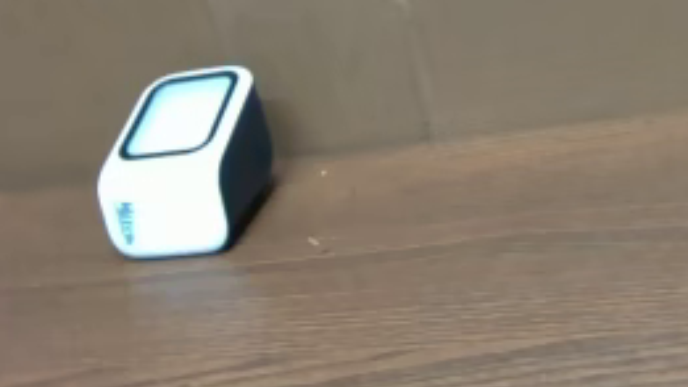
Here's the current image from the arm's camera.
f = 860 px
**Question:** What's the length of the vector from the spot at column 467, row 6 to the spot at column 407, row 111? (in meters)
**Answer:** Approx. 0.098 meters.

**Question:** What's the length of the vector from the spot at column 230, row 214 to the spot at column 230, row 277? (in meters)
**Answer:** Approx. 0.051 meters.

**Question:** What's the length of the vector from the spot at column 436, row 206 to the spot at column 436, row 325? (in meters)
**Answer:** Approx. 0.132 meters.

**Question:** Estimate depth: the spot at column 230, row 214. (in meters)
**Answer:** Approx. 0.580 meters.

